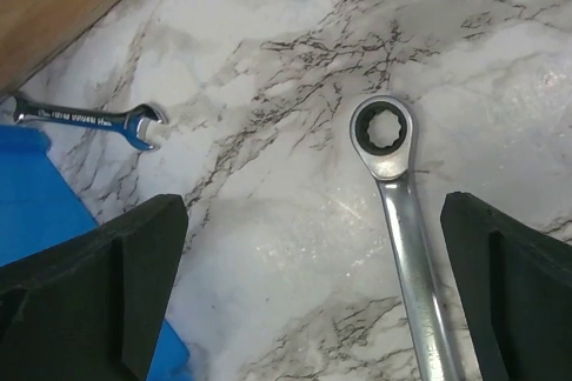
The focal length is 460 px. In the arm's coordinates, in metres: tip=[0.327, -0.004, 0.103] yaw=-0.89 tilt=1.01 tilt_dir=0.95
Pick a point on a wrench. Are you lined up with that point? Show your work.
Wrench: pixel (390, 164)
Where the gripper would land if it went straight down: (385, 196)
Error right in the picture ≈ 0.004 m
Error up in the picture ≈ 0.016 m
Picture right, in the arm's axes = (cos(yaw), sin(yaw)) = (cos(-0.89), sin(-0.89)) = (0.629, -0.777)
Picture up, in the arm's axes = (-sin(yaw), cos(yaw)) = (0.777, 0.629)
Move = error right * picture right + error up * picture up = 0.004 * (0.629, -0.777) + 0.016 * (0.777, 0.629) = (0.015, 0.007) m
New position = tip + move = (0.327, -0.004) + (0.015, 0.007) = (0.342, 0.003) m
Distance to move = sqrt(0.015^2 + 0.007^2) = 0.017 m
Lined up (within 0.02 m)? 0.017 < 0.02, so yes
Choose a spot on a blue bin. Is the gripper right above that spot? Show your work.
Blue bin: pixel (15, 208)
Where the gripper would land if it went straight down: (385, 196)
Error right in the picture ≈ -0.211 m
Error up in the picture ≈ -0.007 m
Picture right, in the arm's axes = (cos(yaw), sin(yaw)) = (cos(-0.89), sin(-0.89)) = (0.629, -0.777)
Picture up, in the arm's axes = (-sin(yaw), cos(yaw)) = (0.777, 0.629)
Move = error right * picture right + error up * picture up = -0.211 * (0.629, -0.777) + (-0.007) * (0.777, 0.629) = (-0.138, 0.160) m
New position = tip + move = (0.327, -0.004) + (-0.138, 0.160) = (0.189, 0.156) m
Distance to move = sqrt((-0.138)^2 + 0.160^2) = 0.211 m
Lined up (within 0.02 m)? 0.211 >= 0.02, so no
